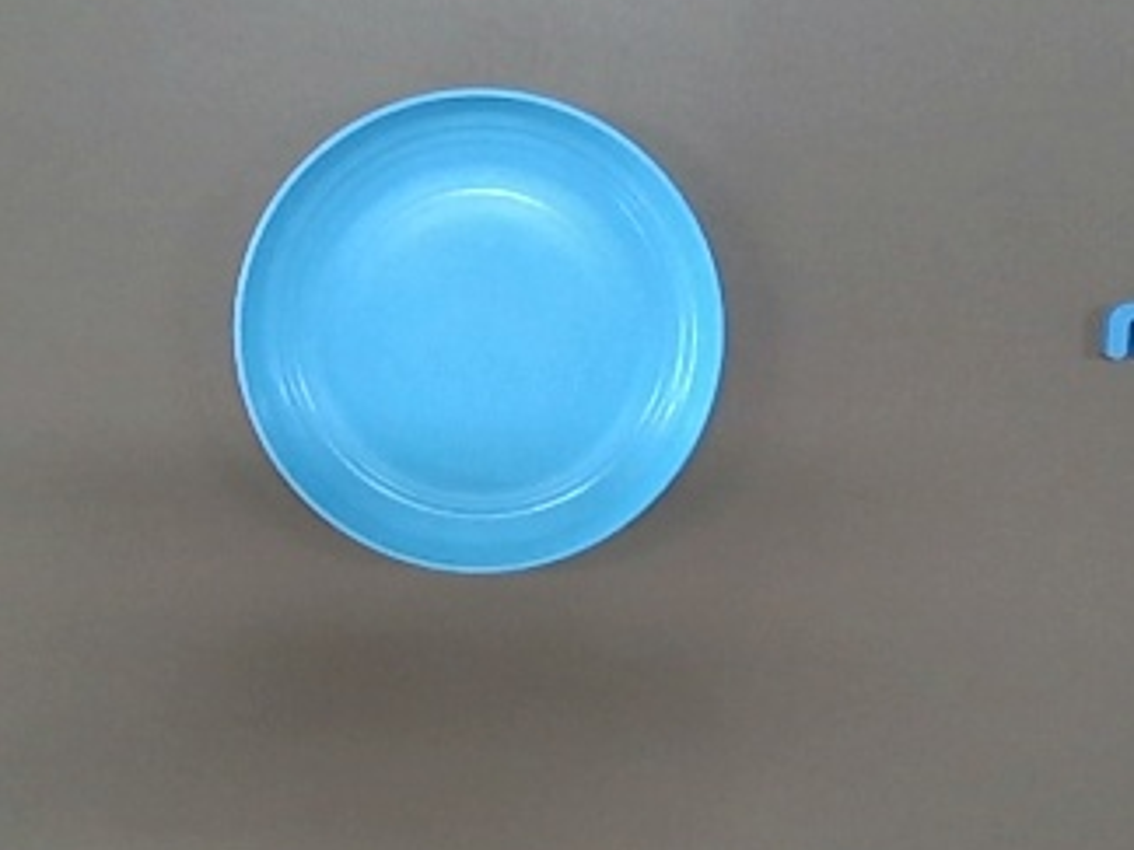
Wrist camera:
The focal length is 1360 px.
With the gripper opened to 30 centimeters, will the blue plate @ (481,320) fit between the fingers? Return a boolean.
True
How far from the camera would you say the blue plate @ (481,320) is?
562 millimeters.
